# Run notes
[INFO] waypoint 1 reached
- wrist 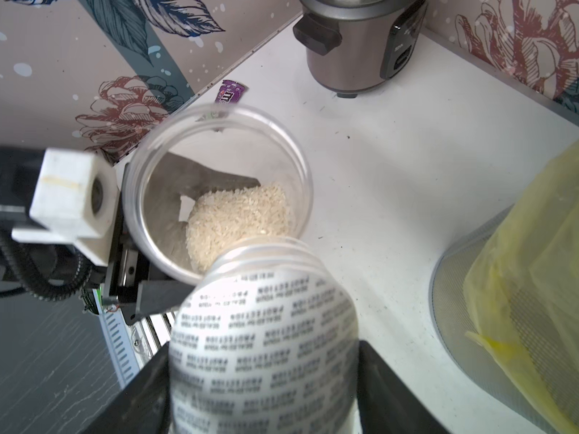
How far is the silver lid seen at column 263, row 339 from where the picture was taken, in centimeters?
7.0 cm

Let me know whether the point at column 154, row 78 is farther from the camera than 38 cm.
yes

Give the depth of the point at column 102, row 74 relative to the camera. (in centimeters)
47.1 cm

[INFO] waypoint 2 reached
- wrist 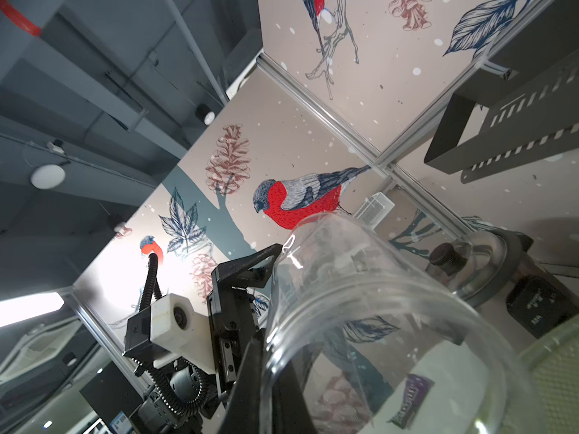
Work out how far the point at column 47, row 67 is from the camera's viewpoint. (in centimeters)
161.1 cm

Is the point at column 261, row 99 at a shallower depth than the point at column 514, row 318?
no

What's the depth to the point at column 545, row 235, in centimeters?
58.2 cm

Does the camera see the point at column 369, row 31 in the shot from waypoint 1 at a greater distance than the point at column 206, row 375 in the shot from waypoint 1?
yes

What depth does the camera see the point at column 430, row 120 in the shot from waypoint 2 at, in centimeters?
50.3 cm

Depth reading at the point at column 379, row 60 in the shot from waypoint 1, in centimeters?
41.9 cm

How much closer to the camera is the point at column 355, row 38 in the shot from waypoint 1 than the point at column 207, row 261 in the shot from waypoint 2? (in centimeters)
44.5 cm

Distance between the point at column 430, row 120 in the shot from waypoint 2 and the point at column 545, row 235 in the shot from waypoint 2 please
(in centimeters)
35.6 cm

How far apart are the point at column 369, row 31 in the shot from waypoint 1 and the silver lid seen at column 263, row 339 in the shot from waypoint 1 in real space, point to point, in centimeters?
43.2 cm

